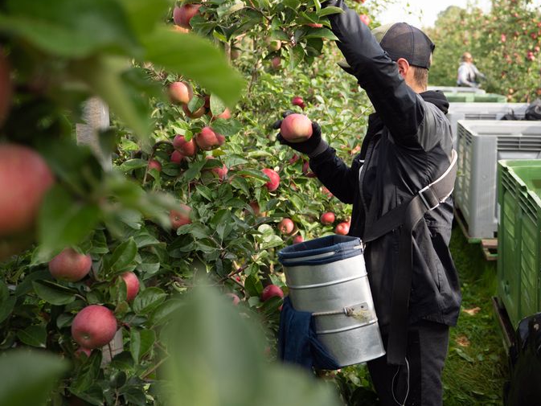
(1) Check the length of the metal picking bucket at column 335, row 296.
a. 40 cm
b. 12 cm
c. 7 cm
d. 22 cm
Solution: a
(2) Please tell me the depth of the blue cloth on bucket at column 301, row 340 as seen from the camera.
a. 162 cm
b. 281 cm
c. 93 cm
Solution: b
